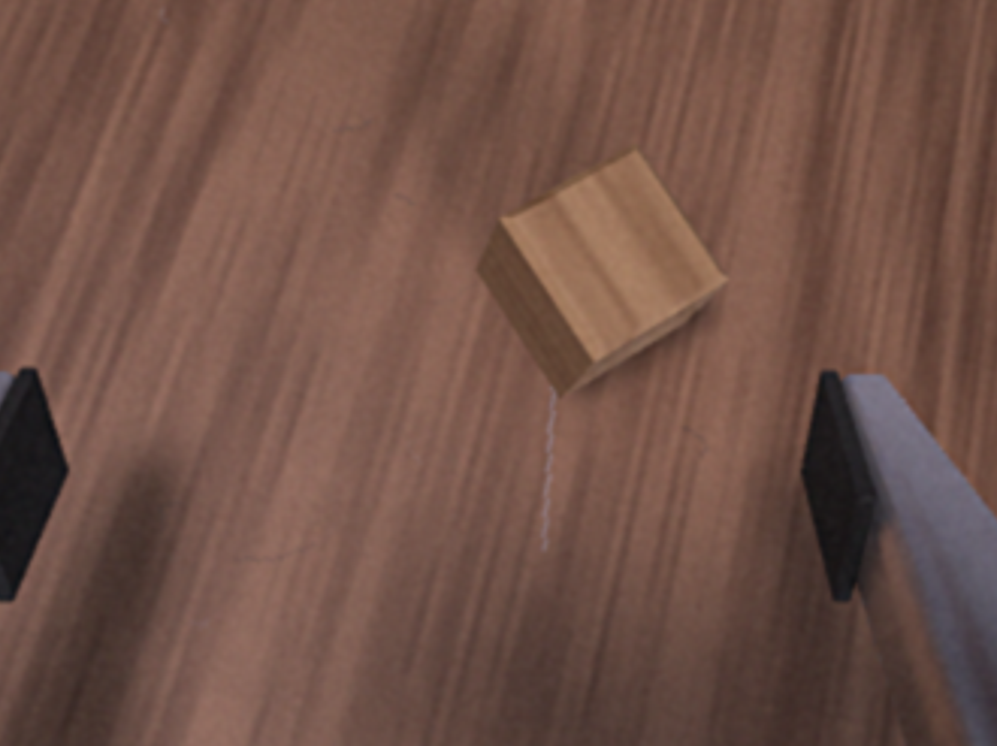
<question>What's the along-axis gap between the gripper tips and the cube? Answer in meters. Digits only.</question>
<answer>0.047</answer>
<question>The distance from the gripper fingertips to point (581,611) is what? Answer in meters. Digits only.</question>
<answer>0.067</answer>
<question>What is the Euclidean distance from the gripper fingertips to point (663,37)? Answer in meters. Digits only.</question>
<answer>0.112</answer>
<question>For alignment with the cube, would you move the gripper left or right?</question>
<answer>right</answer>
